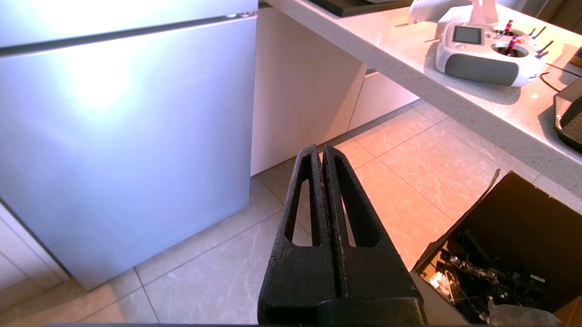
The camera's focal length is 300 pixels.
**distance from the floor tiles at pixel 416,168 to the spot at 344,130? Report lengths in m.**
0.424

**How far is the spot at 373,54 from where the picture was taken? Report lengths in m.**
0.560

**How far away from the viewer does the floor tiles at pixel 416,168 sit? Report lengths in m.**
1.547

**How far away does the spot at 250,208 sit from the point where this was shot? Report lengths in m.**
1.267

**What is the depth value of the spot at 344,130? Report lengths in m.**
1.520

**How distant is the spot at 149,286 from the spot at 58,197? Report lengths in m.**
0.464

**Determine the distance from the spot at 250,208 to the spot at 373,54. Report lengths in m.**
0.868

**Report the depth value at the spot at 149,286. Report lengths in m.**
1.012

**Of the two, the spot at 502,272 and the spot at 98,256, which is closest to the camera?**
spot at 98,256

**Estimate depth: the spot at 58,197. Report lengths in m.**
0.696

